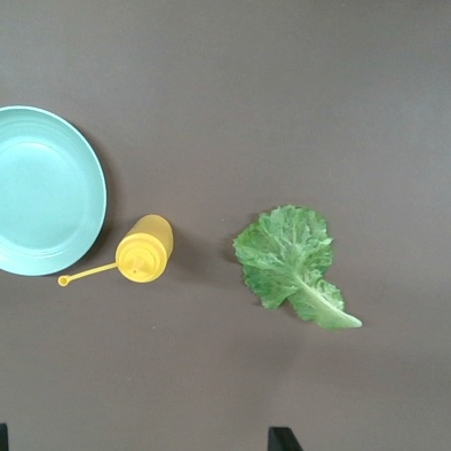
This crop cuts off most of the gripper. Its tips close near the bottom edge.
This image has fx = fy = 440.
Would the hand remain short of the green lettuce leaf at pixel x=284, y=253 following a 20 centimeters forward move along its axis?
Yes.

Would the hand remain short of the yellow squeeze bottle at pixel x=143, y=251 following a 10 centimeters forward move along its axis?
Yes.

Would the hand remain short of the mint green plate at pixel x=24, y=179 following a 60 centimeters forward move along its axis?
No.

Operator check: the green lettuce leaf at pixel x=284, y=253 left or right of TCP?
Going by the photo, right.

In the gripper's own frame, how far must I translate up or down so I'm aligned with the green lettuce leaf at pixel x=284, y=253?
You'd move 0.044 meters up.

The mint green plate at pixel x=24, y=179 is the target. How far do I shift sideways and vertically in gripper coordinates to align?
The gripper should go 0.164 meters left and 0.133 meters up.

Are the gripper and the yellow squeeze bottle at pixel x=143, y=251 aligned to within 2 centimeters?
No.

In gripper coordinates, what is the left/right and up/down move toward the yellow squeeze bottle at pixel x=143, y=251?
Shift 0.012 meters left and 0.054 meters up.

